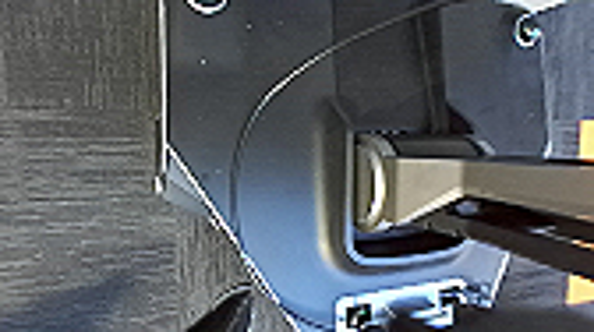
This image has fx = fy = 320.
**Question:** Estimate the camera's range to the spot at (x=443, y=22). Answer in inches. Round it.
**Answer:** 20

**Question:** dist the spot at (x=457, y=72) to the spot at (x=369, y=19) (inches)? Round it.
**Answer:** 7

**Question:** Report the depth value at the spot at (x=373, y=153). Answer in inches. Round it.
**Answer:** 15

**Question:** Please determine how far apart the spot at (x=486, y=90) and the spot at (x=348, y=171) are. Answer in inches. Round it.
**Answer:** 12

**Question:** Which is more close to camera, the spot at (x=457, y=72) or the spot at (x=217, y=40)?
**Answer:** spot at (x=217, y=40)

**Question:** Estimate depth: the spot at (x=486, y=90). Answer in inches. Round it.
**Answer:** 21

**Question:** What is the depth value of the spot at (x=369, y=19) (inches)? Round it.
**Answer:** 20

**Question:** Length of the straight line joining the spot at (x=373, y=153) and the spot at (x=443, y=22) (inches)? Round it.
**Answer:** 12

